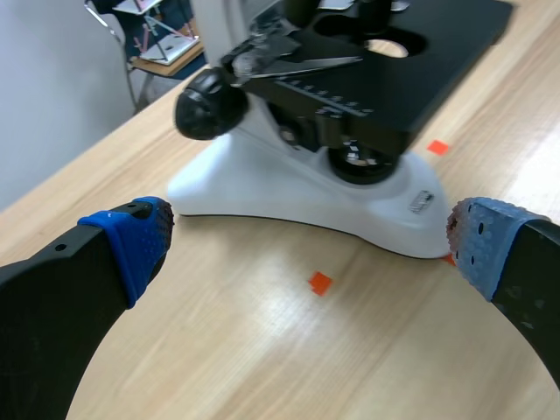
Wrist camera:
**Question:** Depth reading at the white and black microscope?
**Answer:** About 198mm.

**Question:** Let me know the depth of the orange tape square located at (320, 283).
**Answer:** 323mm or so.

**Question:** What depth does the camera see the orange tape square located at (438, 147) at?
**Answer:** Looks like 392mm.

